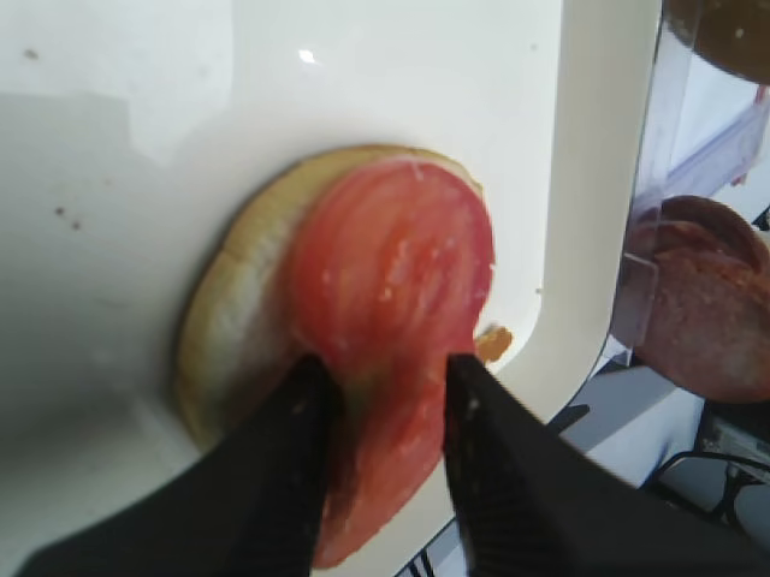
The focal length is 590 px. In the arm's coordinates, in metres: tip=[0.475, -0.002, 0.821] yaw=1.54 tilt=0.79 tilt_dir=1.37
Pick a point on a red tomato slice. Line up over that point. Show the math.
Red tomato slice: pixel (394, 255)
Spot straight below the gripper: (391, 396)
Gap right in the image ≈ 0.004 m
Gap up in the image ≈ 0.030 m
Image right, in the arm's axes = (cos(yaw), sin(yaw)) = (cos(1.54), sin(1.54)) = (0.031, 1.000)
Image up, in the arm's axes = (-sin(yaw), cos(yaw)) = (-1.000, 0.031)
Move = gap right × image right + gap up × image up = 0.004 × (0.031, 1.000) + 0.030 × (-1.000, 0.031) = (-0.030, 0.005) m
Target = tip + move = (0.475, -0.002) + (-0.030, 0.005) = (0.445, 0.003) m
Distance to move = √((-0.030)² + 0.005²) = 0.030 m
Lined up before the move (within 0.02 m)? 0.030 ≥ 0.02, so no
